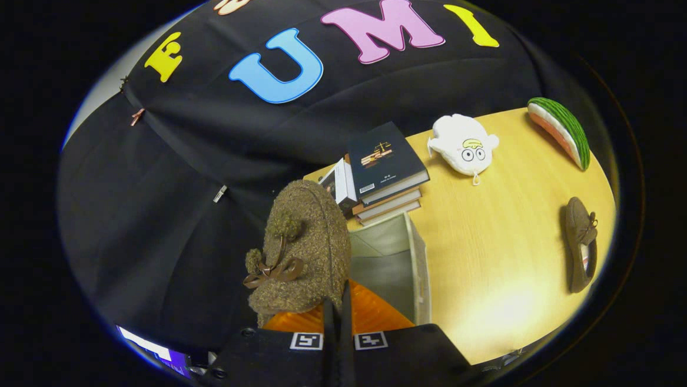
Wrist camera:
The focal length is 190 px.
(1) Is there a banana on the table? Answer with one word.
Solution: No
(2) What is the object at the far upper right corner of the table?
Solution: It is an object that looks like a slice of watermelon.
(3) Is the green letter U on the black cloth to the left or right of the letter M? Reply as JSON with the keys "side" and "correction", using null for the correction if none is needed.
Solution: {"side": "left", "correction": "The letter U is blue, not green."}
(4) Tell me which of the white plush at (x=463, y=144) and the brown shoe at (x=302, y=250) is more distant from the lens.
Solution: I'd go with the white plush.
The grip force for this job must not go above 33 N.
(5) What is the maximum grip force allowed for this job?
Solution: The maximum grip force allowed is 33 N.
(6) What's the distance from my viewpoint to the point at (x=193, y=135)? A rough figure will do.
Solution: It's 68 centimetres away.
